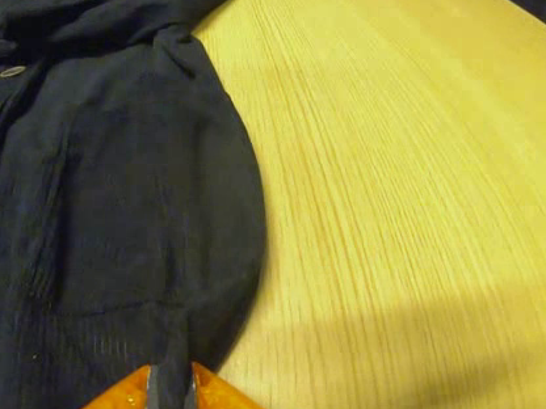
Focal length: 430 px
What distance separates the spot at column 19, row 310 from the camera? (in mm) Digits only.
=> 139
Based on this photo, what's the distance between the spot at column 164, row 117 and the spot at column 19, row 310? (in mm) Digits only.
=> 144
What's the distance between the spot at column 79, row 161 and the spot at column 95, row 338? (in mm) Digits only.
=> 109
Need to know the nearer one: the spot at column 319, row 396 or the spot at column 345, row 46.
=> spot at column 319, row 396
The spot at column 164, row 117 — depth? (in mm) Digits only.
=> 233
